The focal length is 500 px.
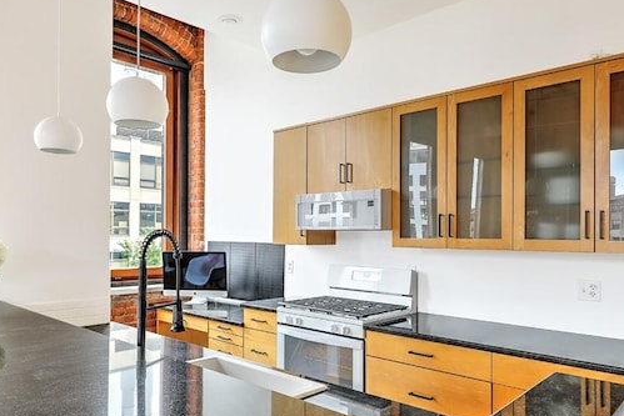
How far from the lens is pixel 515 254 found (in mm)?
2974

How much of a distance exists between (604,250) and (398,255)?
1364 mm

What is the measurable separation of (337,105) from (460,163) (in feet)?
4.18

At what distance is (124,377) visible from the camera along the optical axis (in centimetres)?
139

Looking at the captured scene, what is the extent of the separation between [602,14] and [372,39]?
1492 mm

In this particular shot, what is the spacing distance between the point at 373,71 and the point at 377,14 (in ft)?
1.38

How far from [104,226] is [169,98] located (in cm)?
233

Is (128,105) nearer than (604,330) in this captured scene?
Yes

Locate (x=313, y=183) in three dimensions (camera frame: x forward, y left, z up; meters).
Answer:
(3.67, -0.01, 0.18)

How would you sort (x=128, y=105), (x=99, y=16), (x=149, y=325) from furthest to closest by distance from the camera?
(x=149, y=325)
(x=99, y=16)
(x=128, y=105)

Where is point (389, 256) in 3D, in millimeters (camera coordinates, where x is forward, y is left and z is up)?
(3548, -542, -344)

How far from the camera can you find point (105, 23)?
9.93ft

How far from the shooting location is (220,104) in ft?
15.7

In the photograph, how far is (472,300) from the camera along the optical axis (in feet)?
10.3

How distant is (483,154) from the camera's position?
2.88m

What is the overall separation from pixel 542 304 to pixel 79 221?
2.67 m

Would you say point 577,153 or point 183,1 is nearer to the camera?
point 577,153

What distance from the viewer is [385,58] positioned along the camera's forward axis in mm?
3672

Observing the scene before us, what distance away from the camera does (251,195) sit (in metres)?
4.45

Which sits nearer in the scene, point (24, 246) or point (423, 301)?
point (24, 246)

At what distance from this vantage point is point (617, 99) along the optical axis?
2408mm

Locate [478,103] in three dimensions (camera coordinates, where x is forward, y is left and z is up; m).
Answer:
(2.92, -0.94, 0.59)

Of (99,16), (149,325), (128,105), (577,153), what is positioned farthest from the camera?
(149,325)
